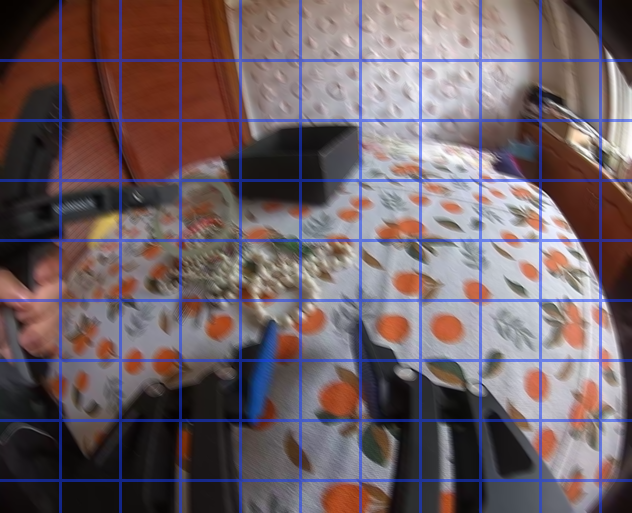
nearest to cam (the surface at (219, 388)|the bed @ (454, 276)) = the surface at (219, 388)
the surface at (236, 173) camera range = 26cm
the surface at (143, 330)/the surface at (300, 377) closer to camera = the surface at (300, 377)
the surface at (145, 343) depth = 15cm
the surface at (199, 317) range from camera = 16cm
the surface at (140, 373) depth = 13cm
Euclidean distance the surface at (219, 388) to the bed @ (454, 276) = 16cm
